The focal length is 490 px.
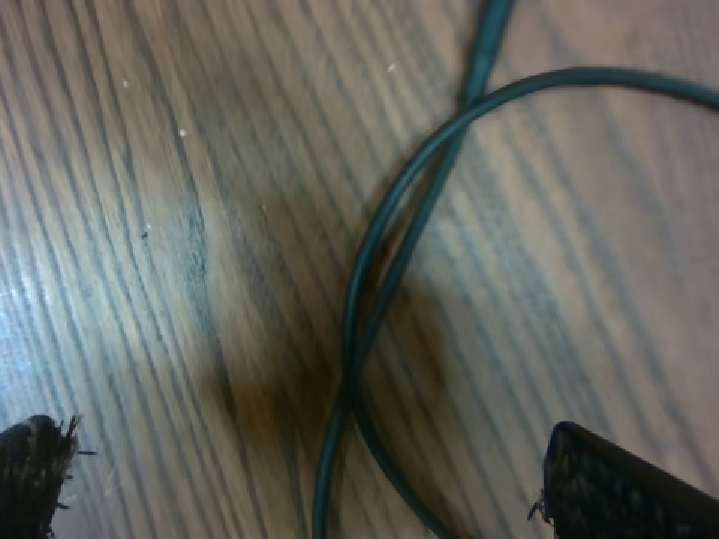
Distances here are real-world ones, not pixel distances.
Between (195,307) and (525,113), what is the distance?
4.16 inches

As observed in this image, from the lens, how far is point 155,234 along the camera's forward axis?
126mm

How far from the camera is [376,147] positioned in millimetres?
134

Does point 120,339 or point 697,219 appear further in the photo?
point 697,219

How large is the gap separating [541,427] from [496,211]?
0.064m

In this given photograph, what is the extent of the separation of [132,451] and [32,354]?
38 millimetres

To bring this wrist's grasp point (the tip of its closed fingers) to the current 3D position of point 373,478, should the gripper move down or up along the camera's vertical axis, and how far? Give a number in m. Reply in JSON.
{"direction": "down", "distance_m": 0.025}

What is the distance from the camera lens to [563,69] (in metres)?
0.139

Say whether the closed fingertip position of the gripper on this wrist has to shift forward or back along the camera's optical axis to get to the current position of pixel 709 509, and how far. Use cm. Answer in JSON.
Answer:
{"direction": "back", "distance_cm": 2.7}

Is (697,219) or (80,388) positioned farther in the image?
(697,219)

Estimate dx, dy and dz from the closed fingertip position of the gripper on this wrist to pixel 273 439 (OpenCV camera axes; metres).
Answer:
(-0.015, 0.013, 0.040)

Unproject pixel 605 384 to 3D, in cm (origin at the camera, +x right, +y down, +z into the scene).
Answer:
(7.1, 3.3, 14.8)

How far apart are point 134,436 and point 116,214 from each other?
0.201 feet

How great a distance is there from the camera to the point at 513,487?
14.6 centimetres

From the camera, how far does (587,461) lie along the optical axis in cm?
8.6

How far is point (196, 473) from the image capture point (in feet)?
0.432

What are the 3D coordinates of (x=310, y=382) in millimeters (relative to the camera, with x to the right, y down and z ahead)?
(-14, 32, 135)

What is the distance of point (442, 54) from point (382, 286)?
2.58 inches

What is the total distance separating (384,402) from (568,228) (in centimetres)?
7.2

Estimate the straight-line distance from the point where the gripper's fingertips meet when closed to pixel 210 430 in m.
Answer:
0.050

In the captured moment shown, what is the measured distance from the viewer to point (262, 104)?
0.421ft

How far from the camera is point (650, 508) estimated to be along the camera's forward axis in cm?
7.2

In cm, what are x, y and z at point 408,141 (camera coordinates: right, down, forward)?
(1.3, -3.5, 13.5)

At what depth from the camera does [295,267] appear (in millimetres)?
132
